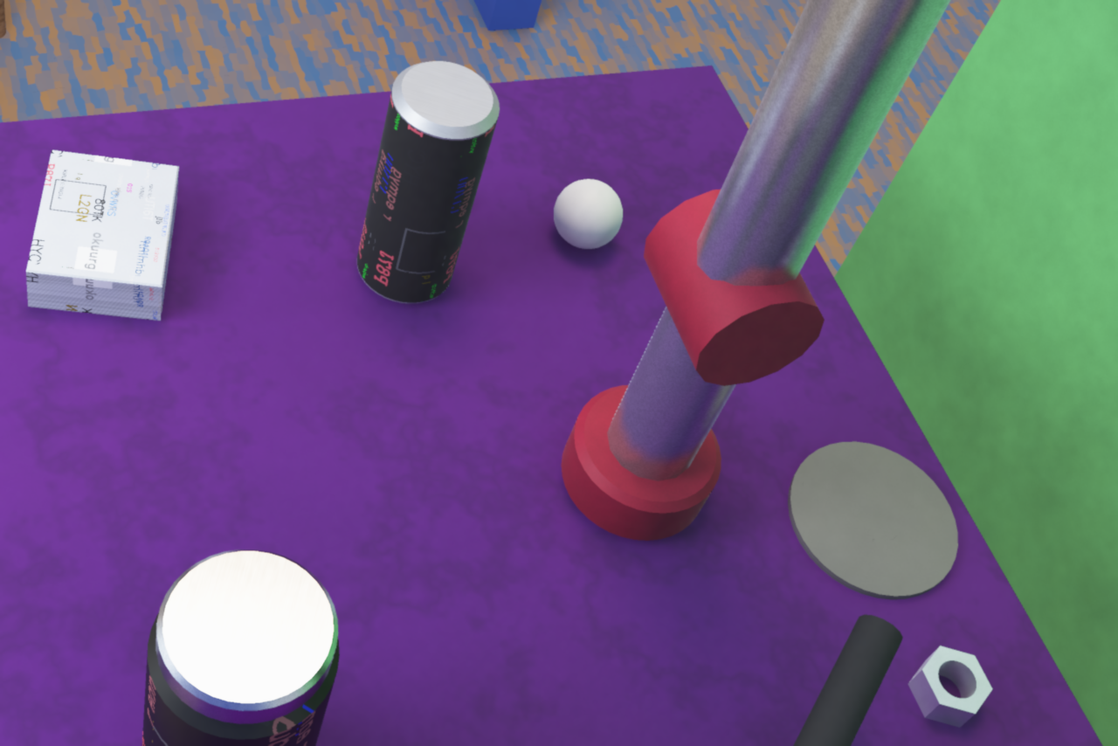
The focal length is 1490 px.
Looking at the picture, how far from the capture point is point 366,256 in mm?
792

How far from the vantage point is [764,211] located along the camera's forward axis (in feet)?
1.919

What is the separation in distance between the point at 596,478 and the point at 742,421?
0.122 meters

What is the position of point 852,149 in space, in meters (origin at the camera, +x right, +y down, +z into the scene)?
(0.110, -0.084, 0.557)

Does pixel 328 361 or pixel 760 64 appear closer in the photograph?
pixel 328 361

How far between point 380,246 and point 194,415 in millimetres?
130

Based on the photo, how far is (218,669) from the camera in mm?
508

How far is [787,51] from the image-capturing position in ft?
1.793

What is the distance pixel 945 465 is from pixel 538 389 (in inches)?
20.82

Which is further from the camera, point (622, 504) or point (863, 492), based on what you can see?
point (863, 492)

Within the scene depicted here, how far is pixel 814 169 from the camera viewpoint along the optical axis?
0.562m

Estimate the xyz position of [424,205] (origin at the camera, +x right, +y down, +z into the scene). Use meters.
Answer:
(-0.067, -0.084, 0.742)

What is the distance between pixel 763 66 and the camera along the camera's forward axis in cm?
209.2

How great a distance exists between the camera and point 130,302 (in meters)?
0.749

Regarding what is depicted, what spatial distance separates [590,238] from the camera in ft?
2.761

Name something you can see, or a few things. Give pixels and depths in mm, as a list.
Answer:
- coaster (873,521): 792 mm
- nut (963,679): 742 mm

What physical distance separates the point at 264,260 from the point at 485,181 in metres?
0.148

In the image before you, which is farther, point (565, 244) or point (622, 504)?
point (565, 244)
